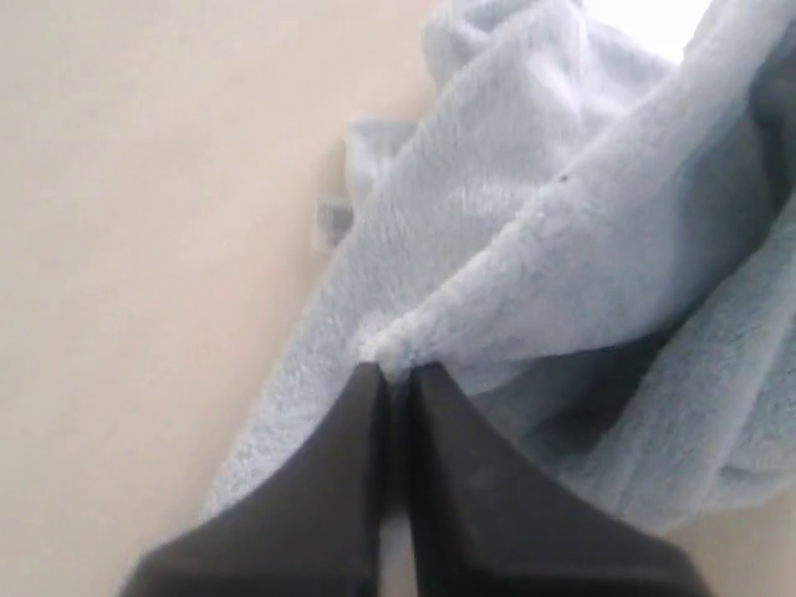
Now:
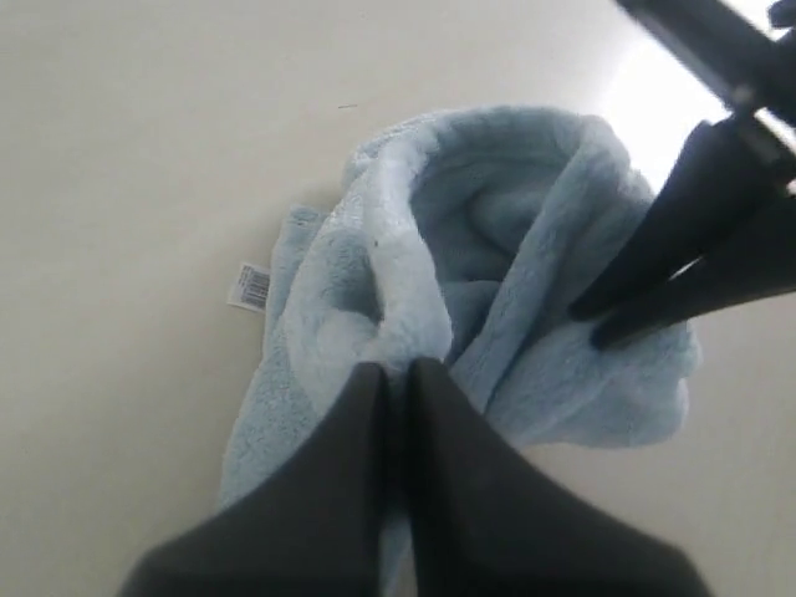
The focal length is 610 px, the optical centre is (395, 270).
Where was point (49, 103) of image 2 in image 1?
[19, 83]
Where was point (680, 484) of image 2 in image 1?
out of view
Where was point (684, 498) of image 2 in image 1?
out of view
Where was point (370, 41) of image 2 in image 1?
out of view
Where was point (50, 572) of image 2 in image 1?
out of view
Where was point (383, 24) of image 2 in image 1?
out of view
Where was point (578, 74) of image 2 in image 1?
out of view
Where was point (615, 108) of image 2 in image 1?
out of view
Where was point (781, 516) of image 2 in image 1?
out of view
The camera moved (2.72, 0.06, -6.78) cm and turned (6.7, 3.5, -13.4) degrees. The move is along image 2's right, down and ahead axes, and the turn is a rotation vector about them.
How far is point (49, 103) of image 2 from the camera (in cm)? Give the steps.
Same point in image 1: (19, 83)
Lens distortion: small
With the camera's turn undone = (19, 83) rotated by (-6.7, -3.5, 13.4) degrees = (27, 67)
Parallax in y = 67 - 103 = -36 px
Pixels from centre = 67 - 270 = -203 px
Depth = (focal length × move down - pixels from centre × move ahead) / parallax = (610 × 0.06 - (-203) × (-6.78)) / (-36) = (36.6 - 1376.34) / (-36) = -1339.74 / (-36) = 37.2 cm
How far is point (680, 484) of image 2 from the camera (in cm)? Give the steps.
Same point in image 1: out of view, so can't triangulate
Depth ≈ 34.2 cm
